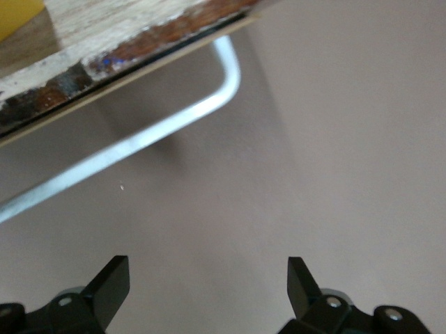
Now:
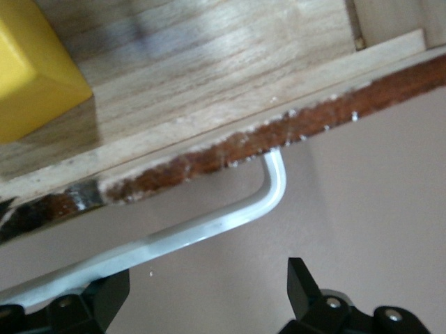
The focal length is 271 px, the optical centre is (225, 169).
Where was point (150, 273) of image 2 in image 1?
[121, 187]
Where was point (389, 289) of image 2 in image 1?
[337, 174]
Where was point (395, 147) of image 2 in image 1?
[332, 41]
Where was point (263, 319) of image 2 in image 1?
[232, 216]
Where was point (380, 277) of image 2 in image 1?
[329, 165]
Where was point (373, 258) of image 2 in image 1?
[321, 148]
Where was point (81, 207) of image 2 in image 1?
moved
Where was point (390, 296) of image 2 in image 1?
[338, 180]
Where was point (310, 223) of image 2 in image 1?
[263, 122]
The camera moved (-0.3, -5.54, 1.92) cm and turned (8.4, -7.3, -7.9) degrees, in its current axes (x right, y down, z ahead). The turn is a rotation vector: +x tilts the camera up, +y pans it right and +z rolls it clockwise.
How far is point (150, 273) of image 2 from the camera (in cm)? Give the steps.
In image 1: (121, 187)
Lens distortion: small
Corrected for the turn = (121, 187) rotated by (-8.4, 7.3, 7.9) degrees = (153, 214)
Shift in y = 214 - 273 = -59 px
Pixels from centre = 214 - 169 = 45 px
Depth = (focal length * move down - pixels from centre * move ahead) / shift = (271 * (-5.54) - 45 * 1.92) / (-59) = (-1501.34 - 86.4) / (-59) = -1587.74 / (-59) = 26.9 cm
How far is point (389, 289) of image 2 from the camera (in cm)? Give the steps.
In image 1: (337, 174)
Lens distortion: small
Corrected for the turn = (337, 174) rotated by (-8.4, 7.3, 7.9) degrees = (378, 235)
Shift in y = 235 - 289 = -54 px
Pixels from centre = 235 - 169 = 66 px
Depth = (focal length * move down - pixels from centre * move ahead) / shift = (271 * (-5.54) - 66 * 1.92) / (-54) = (-1501.34 - 126.72) / (-54) = -1628.06 / (-54) = 30.1 cm
